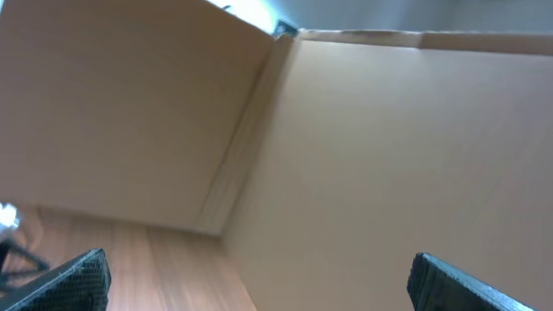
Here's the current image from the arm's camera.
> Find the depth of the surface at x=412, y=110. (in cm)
60.4
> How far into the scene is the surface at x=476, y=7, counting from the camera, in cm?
233.6
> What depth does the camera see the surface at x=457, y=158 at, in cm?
51.2
